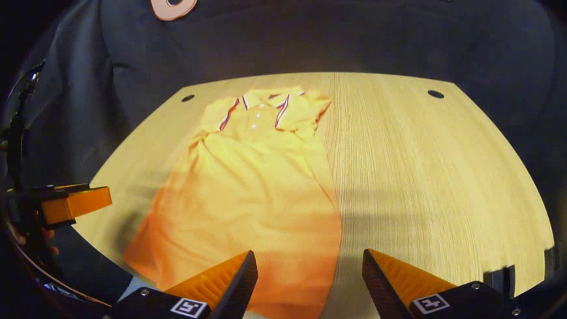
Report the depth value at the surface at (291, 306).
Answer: ~165 mm
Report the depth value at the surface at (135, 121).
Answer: ~811 mm
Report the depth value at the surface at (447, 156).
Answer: ~279 mm
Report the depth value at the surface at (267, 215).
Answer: ~260 mm
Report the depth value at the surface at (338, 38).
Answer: ~531 mm
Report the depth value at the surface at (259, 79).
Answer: ~684 mm
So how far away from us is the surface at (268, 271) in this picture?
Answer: ~201 mm
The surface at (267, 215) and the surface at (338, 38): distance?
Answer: ~608 mm
